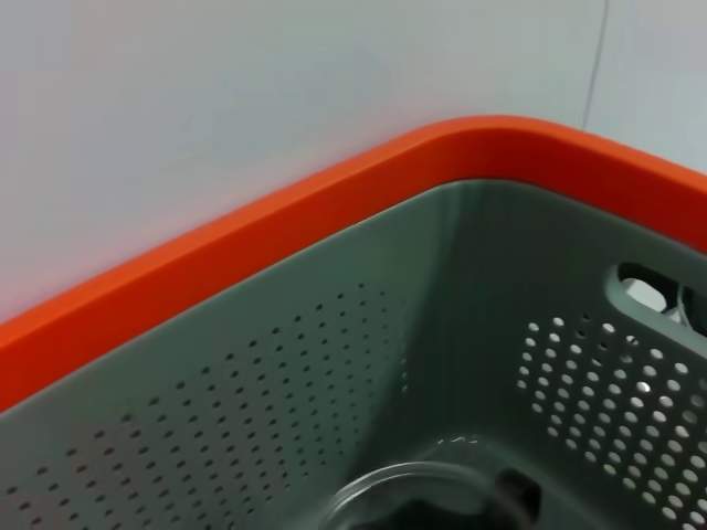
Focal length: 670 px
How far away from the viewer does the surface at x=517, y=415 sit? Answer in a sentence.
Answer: The camera sees the surface at x=517, y=415 at a depth of 34.5 cm.
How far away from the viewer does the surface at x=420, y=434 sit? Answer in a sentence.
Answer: The camera sees the surface at x=420, y=434 at a depth of 36.0 cm.
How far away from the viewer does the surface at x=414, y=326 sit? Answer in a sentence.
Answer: The camera sees the surface at x=414, y=326 at a depth of 30.9 cm.
